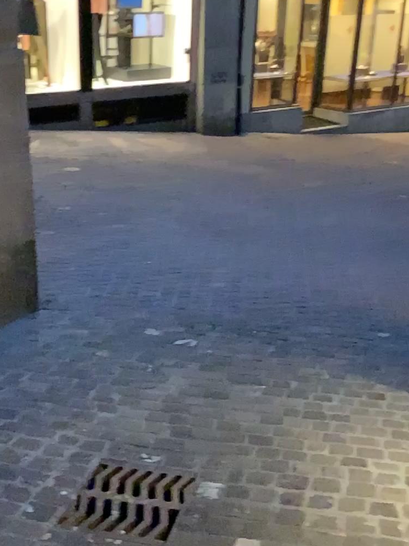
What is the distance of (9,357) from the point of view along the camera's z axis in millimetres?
4025

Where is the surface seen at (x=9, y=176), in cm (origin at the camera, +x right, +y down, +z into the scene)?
(-98, -49, 441)

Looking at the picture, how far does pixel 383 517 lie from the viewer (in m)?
2.75

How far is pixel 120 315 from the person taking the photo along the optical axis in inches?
188

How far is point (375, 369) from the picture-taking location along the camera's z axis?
4.17 m

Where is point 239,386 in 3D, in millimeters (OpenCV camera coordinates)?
(157, 503, 3858)

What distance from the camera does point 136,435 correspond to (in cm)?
331

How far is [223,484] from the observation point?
2972 millimetres

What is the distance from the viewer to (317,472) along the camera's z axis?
10.0ft

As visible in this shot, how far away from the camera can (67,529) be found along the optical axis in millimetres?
2637

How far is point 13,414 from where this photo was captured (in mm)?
3386
